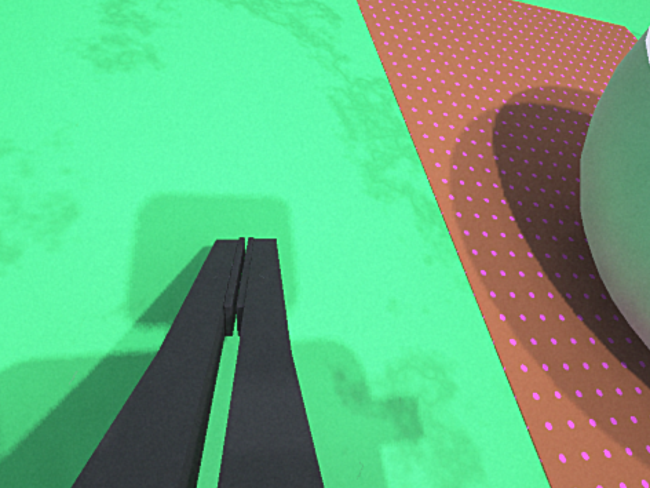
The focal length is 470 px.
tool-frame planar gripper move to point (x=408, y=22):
right 8.6 centimeters and up 7.9 centimeters
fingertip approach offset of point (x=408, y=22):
16.1 centimeters
